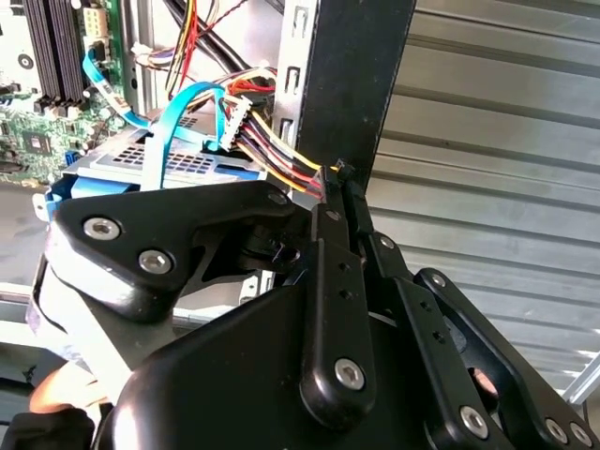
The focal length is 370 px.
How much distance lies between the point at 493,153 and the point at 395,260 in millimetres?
289

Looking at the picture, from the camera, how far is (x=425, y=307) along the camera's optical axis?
0.317ft

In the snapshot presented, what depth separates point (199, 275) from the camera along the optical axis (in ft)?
0.33

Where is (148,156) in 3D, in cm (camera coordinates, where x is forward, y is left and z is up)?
(15.9, 6.5, 2.9)

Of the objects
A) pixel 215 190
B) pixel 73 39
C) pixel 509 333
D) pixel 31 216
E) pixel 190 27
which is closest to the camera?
pixel 215 190

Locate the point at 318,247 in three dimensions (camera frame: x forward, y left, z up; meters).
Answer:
(0.099, -0.005, -0.006)

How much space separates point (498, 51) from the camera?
30.6 cm

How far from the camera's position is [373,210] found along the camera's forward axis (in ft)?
1.27

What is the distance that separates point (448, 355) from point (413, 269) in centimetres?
35.7

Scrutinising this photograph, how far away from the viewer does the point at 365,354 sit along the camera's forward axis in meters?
0.07

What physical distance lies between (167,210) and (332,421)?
0.190 ft

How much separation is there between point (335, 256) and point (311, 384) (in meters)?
0.04

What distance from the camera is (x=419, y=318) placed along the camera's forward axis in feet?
0.29

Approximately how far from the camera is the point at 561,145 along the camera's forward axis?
0.34 meters

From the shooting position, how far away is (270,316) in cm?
7.8

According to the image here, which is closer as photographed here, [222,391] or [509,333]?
[222,391]

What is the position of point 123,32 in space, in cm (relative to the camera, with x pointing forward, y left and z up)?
(30.1, 14.4, 15.7)

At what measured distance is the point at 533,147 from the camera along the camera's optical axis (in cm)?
34.6

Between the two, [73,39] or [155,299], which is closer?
[155,299]

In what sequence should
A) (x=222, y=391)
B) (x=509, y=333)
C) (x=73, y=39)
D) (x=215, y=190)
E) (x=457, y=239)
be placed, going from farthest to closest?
1. (x=509, y=333)
2. (x=457, y=239)
3. (x=73, y=39)
4. (x=215, y=190)
5. (x=222, y=391)

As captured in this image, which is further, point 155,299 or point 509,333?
point 509,333

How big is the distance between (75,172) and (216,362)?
0.20 metres

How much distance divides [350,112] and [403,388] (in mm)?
117
